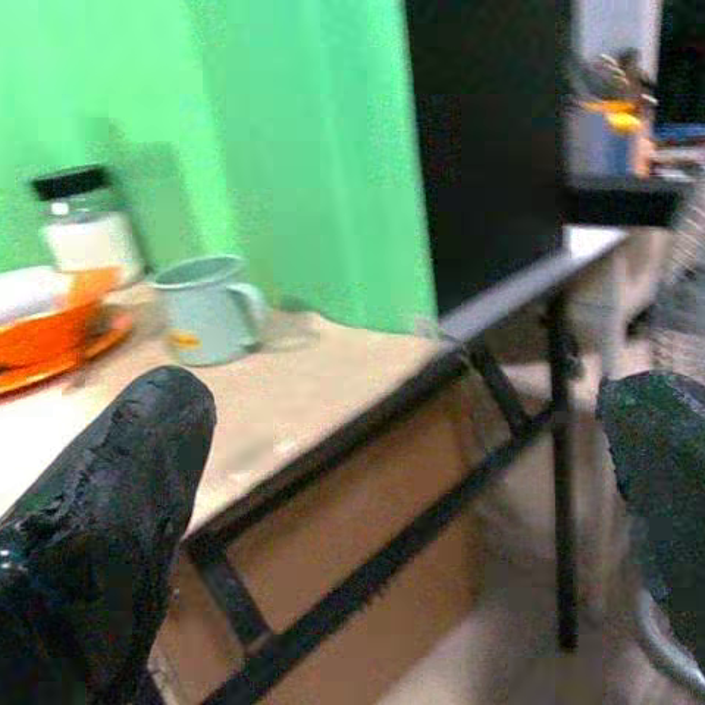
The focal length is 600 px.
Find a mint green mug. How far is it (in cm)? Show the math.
Pixel: (215, 312)
Endpoints: (168, 322), (261, 295)
Size in the image = √((261 - 168)² + (322 - 295)²) = 97 px
Actual size ≈ 8.4 cm
Depth = focal length × actual size / size in the image = 600 × 8.4 / 97 = 52.0 cm
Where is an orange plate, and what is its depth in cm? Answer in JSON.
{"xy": [9, 381], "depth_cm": 55.9}
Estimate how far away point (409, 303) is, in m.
0.493
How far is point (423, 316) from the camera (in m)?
0.491
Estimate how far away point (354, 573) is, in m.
0.555
